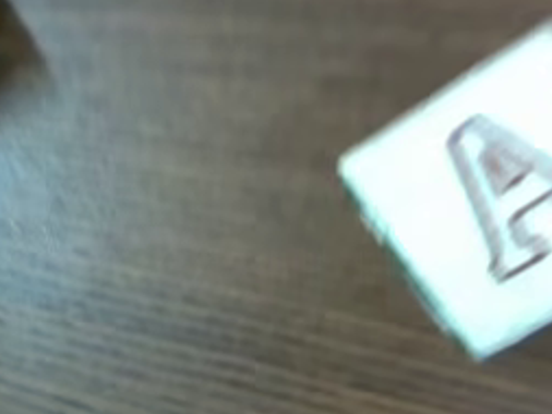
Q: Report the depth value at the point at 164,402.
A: about 0.124 m
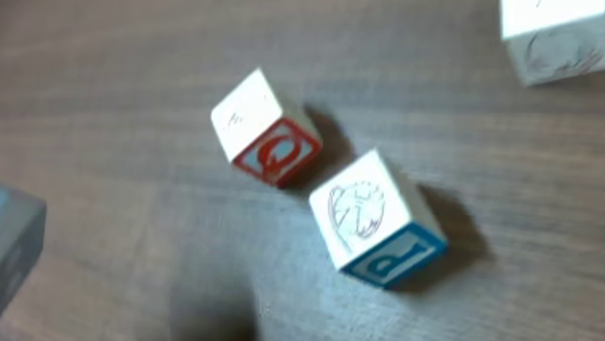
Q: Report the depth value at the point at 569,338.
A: about 0.137 m
